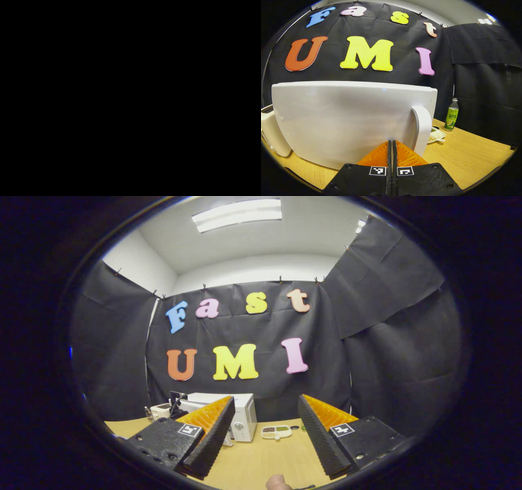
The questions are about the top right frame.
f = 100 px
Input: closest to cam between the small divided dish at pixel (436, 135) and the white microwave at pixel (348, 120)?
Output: the white microwave
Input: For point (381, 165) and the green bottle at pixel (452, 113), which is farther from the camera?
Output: the green bottle at pixel (452, 113)
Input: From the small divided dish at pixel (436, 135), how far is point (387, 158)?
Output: 14.8 inches
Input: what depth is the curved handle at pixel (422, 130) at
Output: 4.9 inches
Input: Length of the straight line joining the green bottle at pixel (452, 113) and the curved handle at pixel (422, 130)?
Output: 15.5 inches
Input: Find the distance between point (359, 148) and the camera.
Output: 5.2 inches
